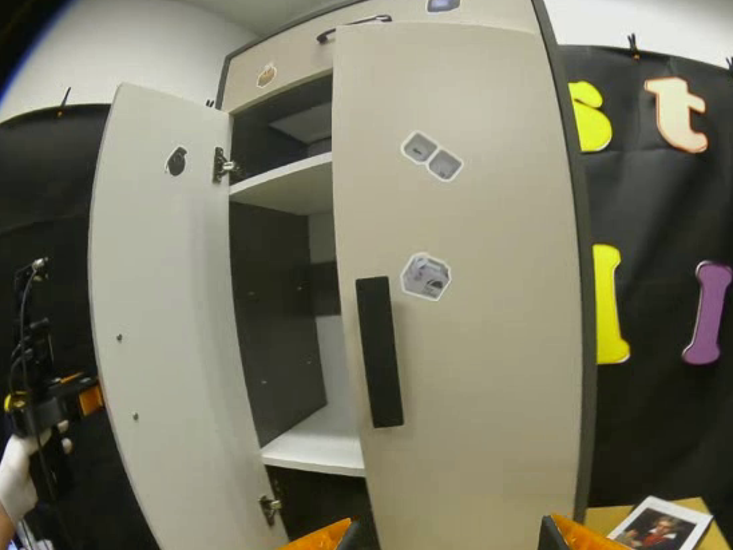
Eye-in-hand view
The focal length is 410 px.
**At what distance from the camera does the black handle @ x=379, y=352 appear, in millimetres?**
approx. 367 mm

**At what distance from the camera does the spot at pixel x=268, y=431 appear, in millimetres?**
approx. 626 mm

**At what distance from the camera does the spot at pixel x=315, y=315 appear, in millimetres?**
approx. 809 mm

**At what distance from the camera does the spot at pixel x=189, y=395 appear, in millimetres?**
approx. 505 mm

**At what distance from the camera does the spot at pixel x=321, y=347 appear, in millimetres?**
approx. 808 mm

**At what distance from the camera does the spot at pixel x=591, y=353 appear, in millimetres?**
approx. 376 mm

